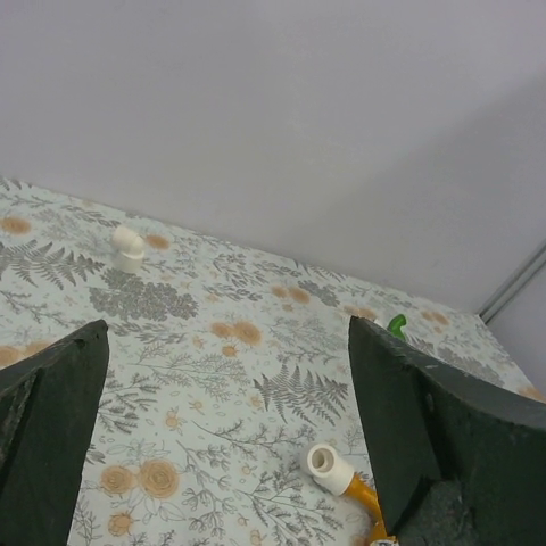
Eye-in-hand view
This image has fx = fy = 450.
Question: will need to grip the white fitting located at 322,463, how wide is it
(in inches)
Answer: 1.5

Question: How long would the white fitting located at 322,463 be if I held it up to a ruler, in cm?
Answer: 6.0

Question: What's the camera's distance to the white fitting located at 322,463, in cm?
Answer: 47.0

